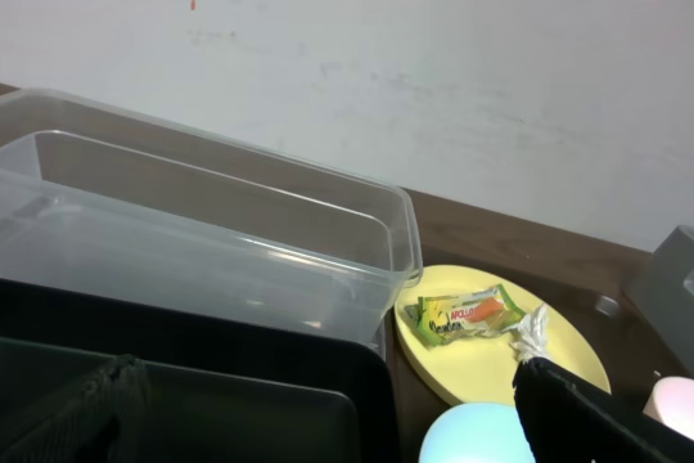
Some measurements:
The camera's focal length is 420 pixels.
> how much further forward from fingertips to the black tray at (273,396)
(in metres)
Roughly 0.125 m.
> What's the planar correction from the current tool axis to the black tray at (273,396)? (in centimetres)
3.8 cm left and 14.3 cm down.
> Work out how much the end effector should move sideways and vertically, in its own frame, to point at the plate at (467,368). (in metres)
0.108 m right and 0.172 m down.
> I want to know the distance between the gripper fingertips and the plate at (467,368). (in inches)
Roughly 10.7 in.
